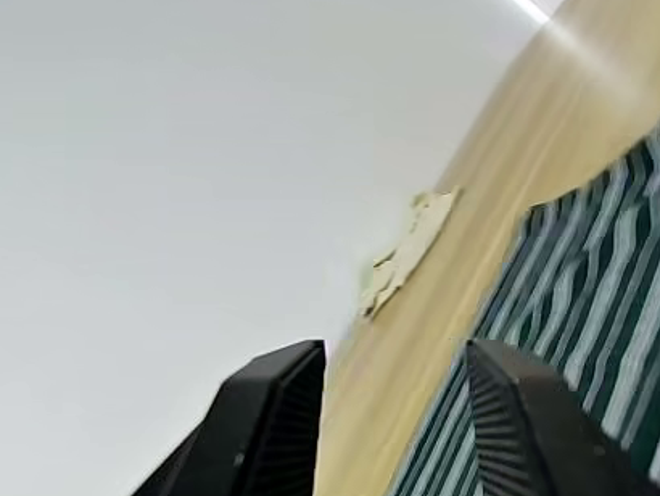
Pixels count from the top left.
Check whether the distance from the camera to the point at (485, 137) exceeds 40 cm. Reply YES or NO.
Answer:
YES.
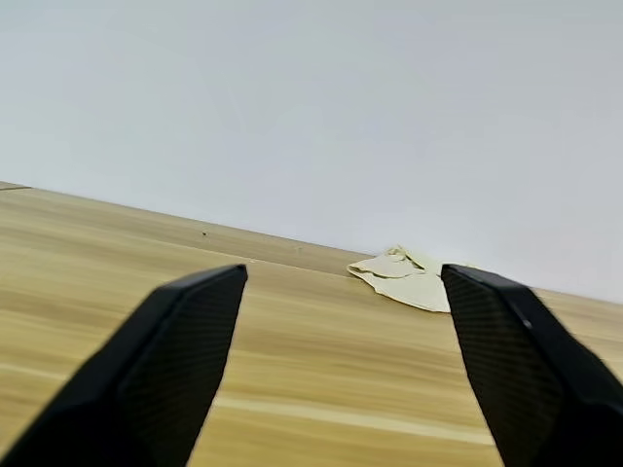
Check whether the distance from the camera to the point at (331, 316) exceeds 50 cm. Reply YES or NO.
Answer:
NO.
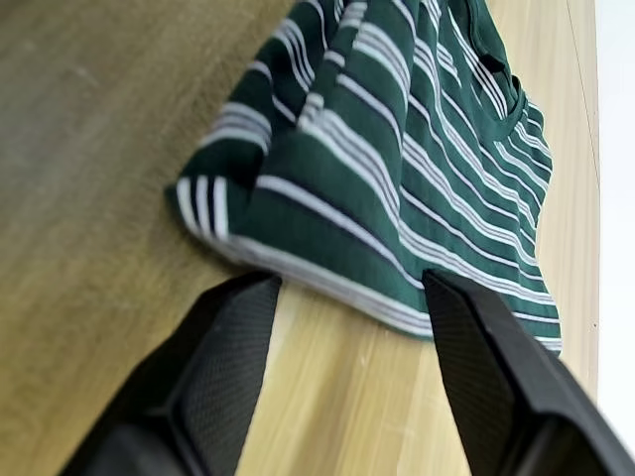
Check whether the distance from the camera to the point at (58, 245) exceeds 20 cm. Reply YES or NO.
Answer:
NO.
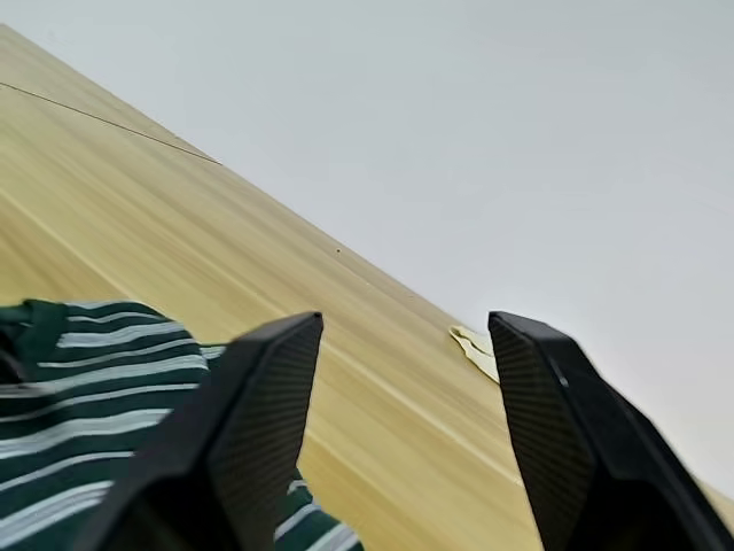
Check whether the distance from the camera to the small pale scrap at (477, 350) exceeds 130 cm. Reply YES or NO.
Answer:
NO.
